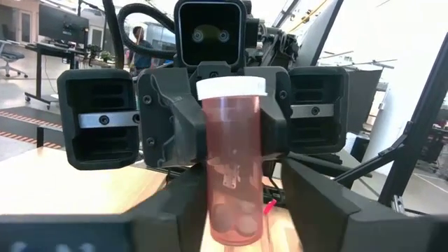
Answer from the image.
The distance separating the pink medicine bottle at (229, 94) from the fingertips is 41 mm.
